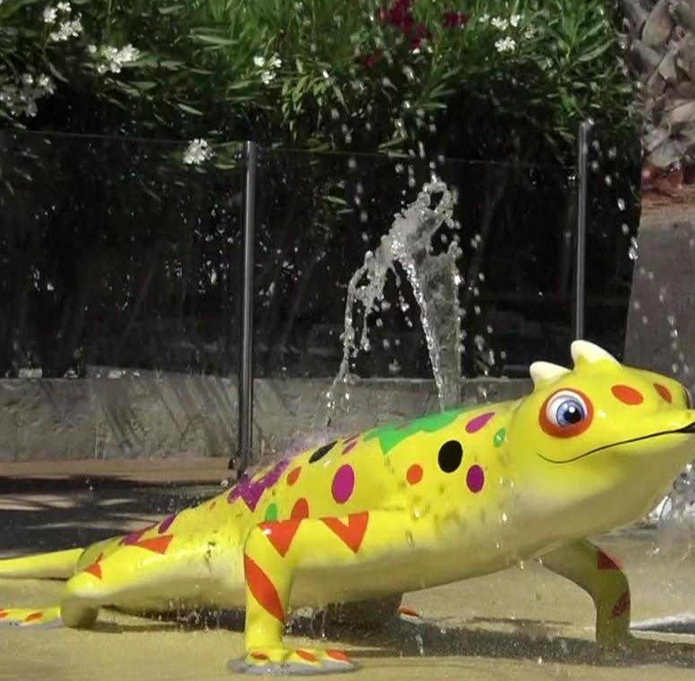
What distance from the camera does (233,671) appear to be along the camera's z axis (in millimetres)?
6105

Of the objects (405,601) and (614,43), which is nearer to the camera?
(405,601)

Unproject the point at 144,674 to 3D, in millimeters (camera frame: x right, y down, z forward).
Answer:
(-647, 1062, 6112)

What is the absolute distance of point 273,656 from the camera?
20.0 feet

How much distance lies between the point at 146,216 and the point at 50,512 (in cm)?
360

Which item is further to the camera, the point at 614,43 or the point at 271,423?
the point at 614,43

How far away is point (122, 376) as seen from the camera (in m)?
14.1

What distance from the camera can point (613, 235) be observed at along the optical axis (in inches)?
618

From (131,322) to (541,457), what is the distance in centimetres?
848

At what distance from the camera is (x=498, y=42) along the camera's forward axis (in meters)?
17.4

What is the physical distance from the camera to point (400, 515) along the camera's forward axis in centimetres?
635

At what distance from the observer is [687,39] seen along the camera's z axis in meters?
12.5

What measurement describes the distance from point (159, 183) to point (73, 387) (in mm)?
1652

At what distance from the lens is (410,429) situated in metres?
6.66

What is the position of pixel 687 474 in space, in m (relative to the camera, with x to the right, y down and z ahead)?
(1.93, 0.76, 10.87)

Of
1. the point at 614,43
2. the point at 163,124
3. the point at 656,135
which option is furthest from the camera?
the point at 614,43

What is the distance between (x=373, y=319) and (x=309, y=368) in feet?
2.20

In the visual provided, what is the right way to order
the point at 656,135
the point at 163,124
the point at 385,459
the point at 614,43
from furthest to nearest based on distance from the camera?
the point at 614,43, the point at 163,124, the point at 656,135, the point at 385,459

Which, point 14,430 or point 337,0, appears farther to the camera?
point 337,0

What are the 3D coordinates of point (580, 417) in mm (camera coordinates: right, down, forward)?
(718, 238, 5917)

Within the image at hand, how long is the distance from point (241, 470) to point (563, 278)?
331cm

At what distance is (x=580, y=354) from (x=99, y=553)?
2.12 metres

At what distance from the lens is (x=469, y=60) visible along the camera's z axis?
1708 centimetres
